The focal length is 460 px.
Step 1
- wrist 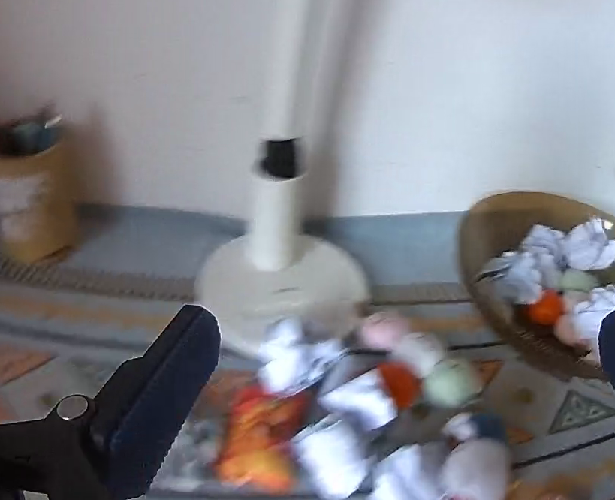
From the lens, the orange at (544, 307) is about 40.6 centimetres away.
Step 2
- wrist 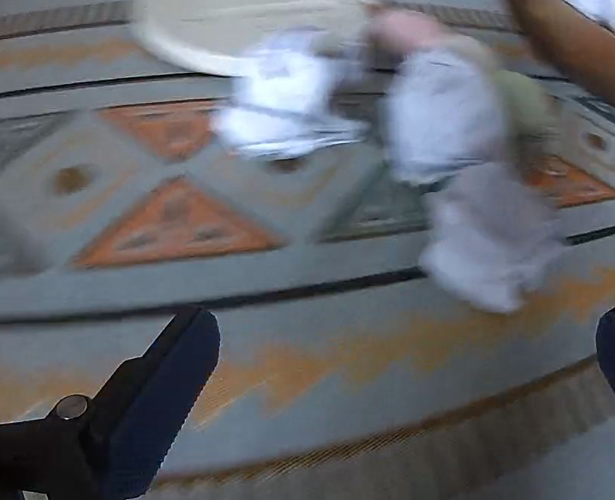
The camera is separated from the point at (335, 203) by 20.0 centimetres.
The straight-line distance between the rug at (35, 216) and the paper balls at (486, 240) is 18.2 centimetres.
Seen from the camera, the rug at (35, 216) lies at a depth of 17.6 centimetres.
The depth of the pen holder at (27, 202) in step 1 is 37.7 centimetres.
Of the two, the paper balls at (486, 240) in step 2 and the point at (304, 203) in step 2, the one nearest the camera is the paper balls at (486, 240) in step 2.
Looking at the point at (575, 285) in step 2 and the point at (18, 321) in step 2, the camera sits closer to the point at (18, 321) in step 2.
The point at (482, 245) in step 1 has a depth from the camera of 46.2 centimetres.
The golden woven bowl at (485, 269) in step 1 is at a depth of 42.5 centimetres.
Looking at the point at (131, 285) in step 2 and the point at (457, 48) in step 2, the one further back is the point at (457, 48) in step 2.
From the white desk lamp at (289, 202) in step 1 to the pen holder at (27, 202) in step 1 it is 25.1 centimetres.
